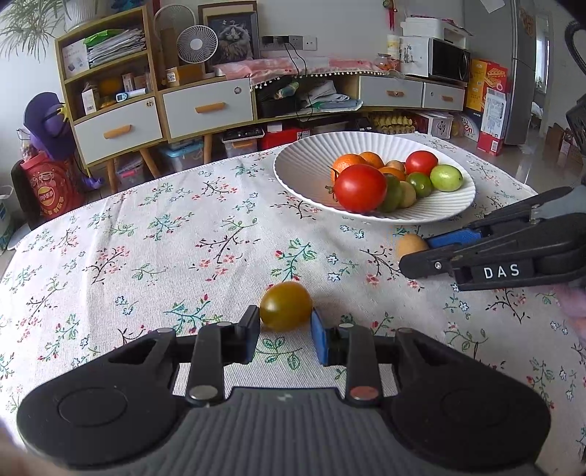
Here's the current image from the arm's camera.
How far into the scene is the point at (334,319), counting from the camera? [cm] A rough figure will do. 17
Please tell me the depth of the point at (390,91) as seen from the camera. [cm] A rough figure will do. 120
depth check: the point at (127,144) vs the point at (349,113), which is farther point at (349,113)
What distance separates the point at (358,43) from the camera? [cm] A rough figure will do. 121
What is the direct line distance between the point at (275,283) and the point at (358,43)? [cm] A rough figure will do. 167
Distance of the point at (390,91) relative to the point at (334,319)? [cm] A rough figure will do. 147
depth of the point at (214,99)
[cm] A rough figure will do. 96
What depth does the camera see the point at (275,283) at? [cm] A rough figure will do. 19
